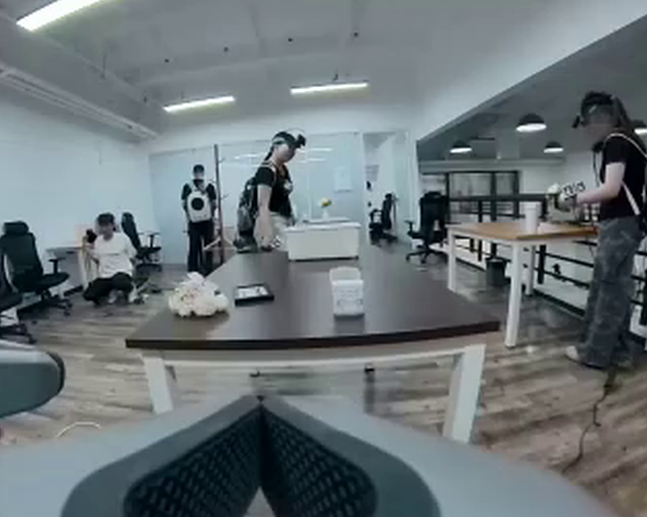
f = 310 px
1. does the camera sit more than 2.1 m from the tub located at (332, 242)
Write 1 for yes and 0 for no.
0
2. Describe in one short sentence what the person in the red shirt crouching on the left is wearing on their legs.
The person crouching on the left is wearing a white shirt, not a red one, with dark trousers.
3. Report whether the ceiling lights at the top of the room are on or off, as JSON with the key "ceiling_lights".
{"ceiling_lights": "on"}
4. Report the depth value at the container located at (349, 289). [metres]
Estimated at 0.71 m.
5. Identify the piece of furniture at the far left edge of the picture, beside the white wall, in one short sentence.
It is a black office chair.
